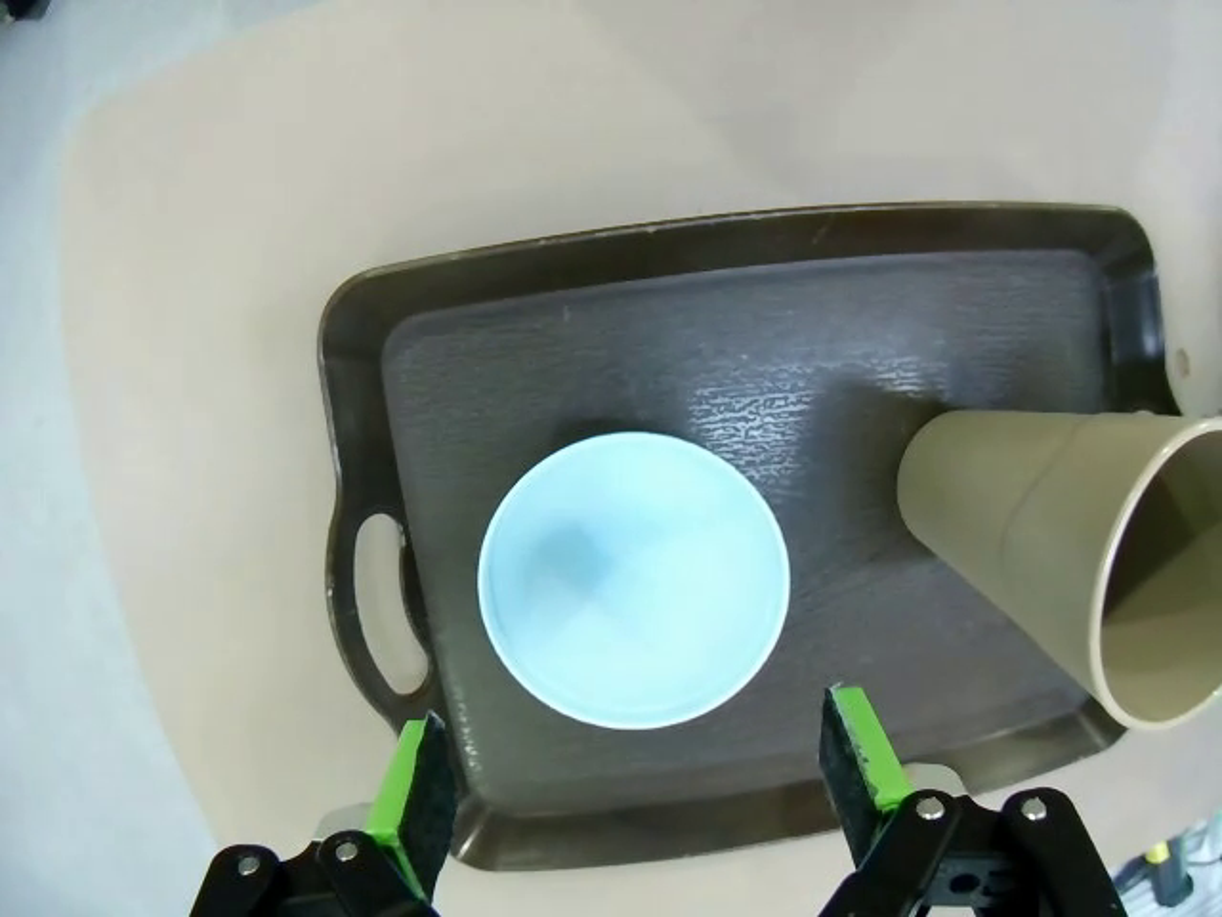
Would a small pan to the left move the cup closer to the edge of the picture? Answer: yes
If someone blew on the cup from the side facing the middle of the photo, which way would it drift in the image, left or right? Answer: right
